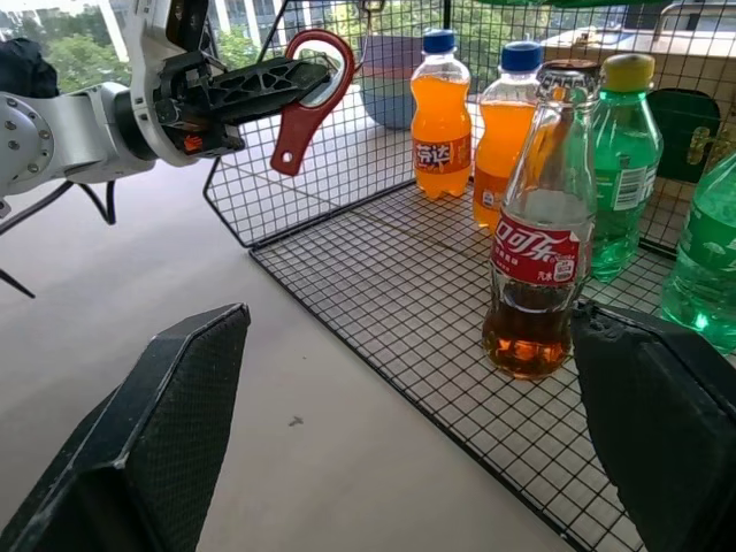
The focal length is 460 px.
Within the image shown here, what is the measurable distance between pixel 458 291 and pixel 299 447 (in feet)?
0.563

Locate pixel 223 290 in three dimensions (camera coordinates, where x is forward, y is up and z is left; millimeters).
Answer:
(392, -13, 120)

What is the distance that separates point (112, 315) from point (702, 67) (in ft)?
1.759

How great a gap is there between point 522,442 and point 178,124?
0.270 metres

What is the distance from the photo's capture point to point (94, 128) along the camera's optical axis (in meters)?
0.287

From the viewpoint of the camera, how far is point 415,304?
35.1cm

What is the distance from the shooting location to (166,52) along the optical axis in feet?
0.903

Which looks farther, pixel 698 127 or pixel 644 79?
pixel 698 127

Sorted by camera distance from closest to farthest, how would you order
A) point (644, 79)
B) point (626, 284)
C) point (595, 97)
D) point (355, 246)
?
point (595, 97), point (644, 79), point (626, 284), point (355, 246)

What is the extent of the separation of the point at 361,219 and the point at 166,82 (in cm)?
24.0

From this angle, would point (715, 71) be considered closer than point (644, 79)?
No

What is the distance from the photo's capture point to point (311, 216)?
473mm

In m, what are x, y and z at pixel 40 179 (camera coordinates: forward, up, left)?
(0.286, 0.061, 0.205)

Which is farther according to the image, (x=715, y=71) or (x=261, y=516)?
(x=715, y=71)

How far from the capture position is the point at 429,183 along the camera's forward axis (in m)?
0.477

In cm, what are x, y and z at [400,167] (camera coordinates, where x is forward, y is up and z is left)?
(56.4, 13.4, -4.7)

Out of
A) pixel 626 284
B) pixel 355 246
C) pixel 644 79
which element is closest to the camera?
pixel 644 79

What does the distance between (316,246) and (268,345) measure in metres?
0.129

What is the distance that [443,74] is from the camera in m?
0.420

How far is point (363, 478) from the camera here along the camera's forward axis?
0.243 metres

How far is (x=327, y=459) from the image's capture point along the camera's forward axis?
0.253m

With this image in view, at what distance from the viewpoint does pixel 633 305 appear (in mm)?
325
